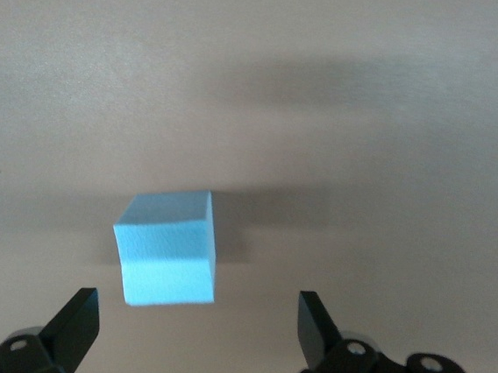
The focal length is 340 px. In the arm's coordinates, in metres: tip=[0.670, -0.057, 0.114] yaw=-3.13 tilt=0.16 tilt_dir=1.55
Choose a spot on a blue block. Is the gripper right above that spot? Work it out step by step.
Blue block: at (167, 248)
Going straight down, the gripper lands at: (204, 261)
Error right in the picture ≈ -0.023 m
Error up in the picture ≈ 0.009 m
Picture right, in the arm's axes = (cos(yaw), sin(yaw)) = (cos(-3.13), sin(-3.13)) = (-1.000, -0.012)
Picture up, in the arm's axes = (-sin(yaw), cos(yaw)) = (0.012, -1.000)
Move = error right * picture right + error up * picture up = -0.023 * (-1.000, -0.012) + 0.009 * (0.012, -1.000) = (0.023, -0.009) m
Target = tip + move = (0.670, -0.057) + (0.023, -0.009) = (0.693, -0.066) m
Length of the move = sqrt(0.023^2 + (-0.009)^2) = 0.025 m
Lined up (within 0.02 m)? 0.025 >= 0.02, so no
